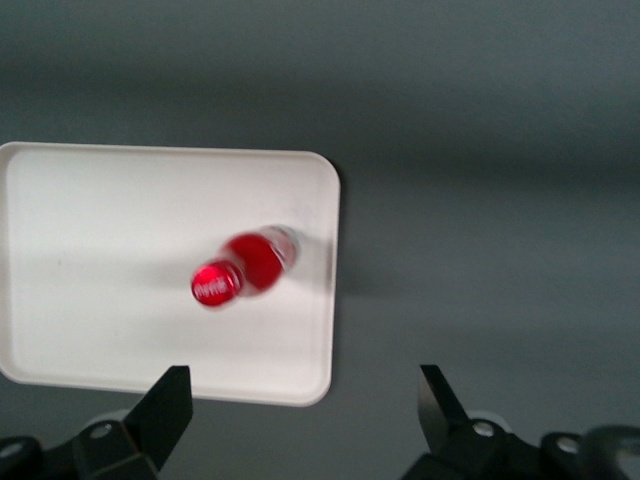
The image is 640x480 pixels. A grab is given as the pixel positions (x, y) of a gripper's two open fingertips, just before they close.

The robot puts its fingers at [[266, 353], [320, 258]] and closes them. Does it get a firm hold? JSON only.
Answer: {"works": false, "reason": "misses"}

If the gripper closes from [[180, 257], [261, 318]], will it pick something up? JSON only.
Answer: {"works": true}

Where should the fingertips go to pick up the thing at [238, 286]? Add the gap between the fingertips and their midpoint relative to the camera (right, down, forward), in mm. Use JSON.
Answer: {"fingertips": [[178, 269], [274, 296]], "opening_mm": 66, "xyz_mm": [-64, 28, 253]}

